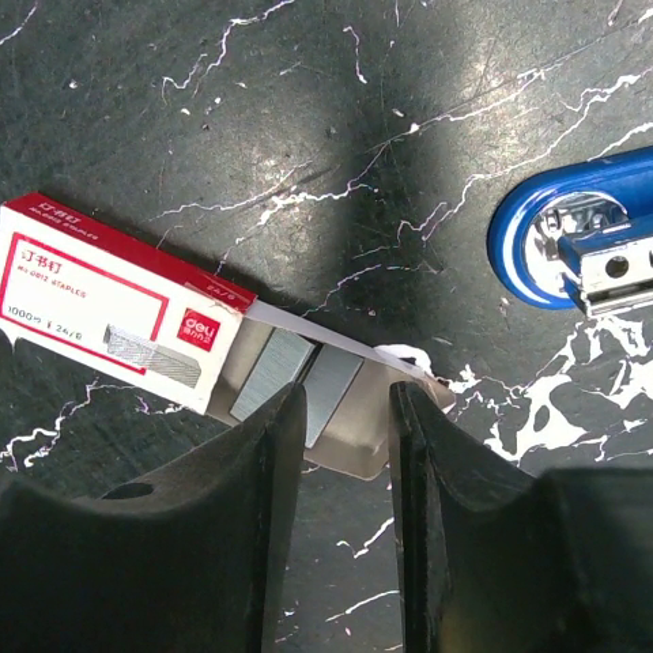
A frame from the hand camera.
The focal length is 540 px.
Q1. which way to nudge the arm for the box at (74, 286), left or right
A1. left

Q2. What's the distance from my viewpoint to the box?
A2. 14.3 centimetres

